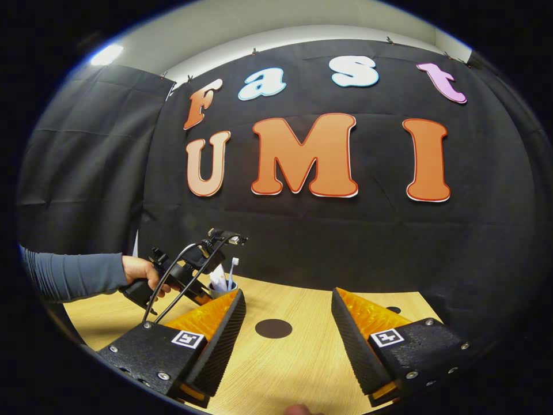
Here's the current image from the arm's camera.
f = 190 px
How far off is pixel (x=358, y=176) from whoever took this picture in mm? 488
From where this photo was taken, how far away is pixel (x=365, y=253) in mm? 509
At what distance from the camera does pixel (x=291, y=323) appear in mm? 391
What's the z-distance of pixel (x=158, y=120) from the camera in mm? 844
